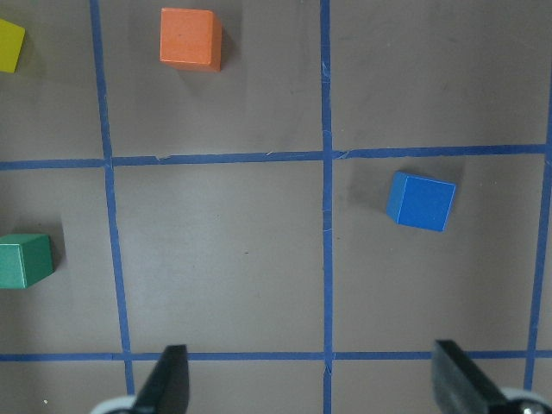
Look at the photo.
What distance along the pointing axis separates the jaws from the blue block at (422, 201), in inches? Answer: around 9.4 inches
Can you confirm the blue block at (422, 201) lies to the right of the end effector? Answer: yes
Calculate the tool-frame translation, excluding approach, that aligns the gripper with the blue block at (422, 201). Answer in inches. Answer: right: 5.1 inches, up: 1.5 inches
